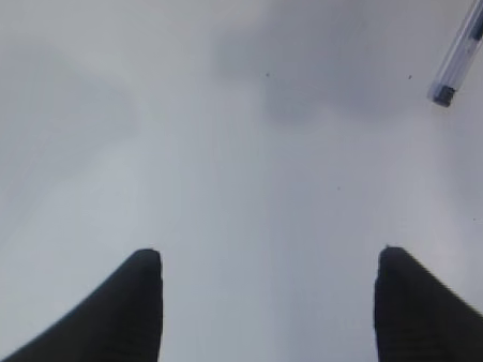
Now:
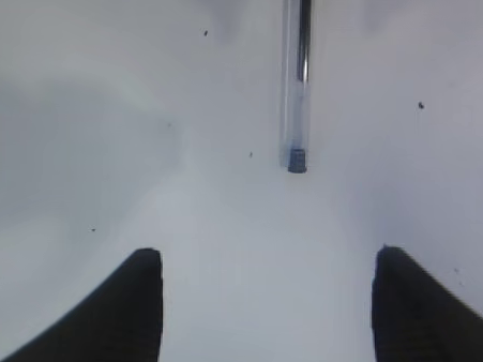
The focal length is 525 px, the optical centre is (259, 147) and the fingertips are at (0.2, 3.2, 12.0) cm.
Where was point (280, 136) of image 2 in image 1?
[439, 73]
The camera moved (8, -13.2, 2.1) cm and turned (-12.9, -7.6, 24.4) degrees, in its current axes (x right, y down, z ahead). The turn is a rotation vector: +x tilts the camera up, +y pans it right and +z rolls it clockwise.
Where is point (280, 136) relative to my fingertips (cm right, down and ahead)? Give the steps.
Match in image 1: (439, 73)
Lens distortion: small
Without the rotation = (439, 73) rotated by (12.9, 7.6, -24.4) degrees = (456, -153)
Shift in y = -153 - 136 = -289 px
Pixels from centre = -153 - 147 = -300 px
Depth = (focal length × move down - pixels from centre × move ahead) / shift = (525 × (-13.2) - (-300) × 2.1) / (-289) = (-6930 - (-630)) / (-289) = -6300 / (-289) = 21.8 cm
Right of the camera = (x - centre x) × depth / focal length = (280 - 259) × 21.8 / 525 = 0.9 cm
Down from the camera = (y - centre y) × depth / focal length = (136 - 147) × 21.8 / 525 = -0.5 cm
From the fingertips = (right, down, depth) - fingertips = (0.9, -0.5, 21.8) - (0.2, 3.2, 12.0) = (0.7, -3.7, 9.8) cm
Between the fingers? no
